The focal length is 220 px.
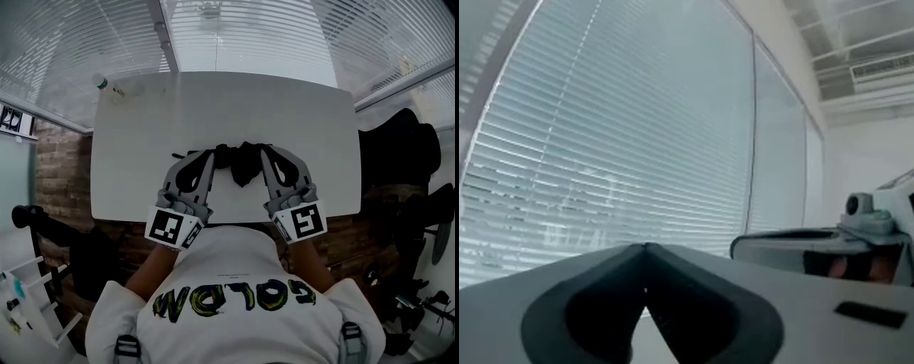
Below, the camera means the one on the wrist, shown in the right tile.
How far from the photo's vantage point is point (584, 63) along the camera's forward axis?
475 mm

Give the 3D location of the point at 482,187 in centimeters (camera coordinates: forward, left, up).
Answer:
(32.6, 40.8, -2.5)

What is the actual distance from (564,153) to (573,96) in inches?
5.88

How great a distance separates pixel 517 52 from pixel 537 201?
357 millimetres

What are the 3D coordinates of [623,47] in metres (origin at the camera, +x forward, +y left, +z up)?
(0.560, 0.184, 0.409)

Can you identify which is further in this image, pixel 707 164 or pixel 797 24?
pixel 797 24

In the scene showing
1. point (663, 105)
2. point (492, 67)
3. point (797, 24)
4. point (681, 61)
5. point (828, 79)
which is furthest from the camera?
point (828, 79)

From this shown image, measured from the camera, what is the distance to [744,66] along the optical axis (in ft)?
3.680

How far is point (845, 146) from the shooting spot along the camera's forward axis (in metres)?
3.070

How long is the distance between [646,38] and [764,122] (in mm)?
893

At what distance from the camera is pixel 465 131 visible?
0.288 metres

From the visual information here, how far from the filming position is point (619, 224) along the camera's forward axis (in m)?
0.578

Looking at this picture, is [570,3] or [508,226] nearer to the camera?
[508,226]

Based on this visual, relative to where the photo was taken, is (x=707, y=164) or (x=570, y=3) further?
(x=707, y=164)

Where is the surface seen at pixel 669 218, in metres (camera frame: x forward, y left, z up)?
(0.715, 0.055, -0.121)

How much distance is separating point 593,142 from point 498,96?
0.253 m

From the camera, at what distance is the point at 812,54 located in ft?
9.065

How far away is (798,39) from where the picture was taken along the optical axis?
2352 millimetres

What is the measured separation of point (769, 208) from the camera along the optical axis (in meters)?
1.315

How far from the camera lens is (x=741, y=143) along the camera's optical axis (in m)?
1.056

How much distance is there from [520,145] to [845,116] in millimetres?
4099

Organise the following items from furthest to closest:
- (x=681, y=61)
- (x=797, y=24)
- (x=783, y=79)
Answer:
1. (x=797, y=24)
2. (x=783, y=79)
3. (x=681, y=61)
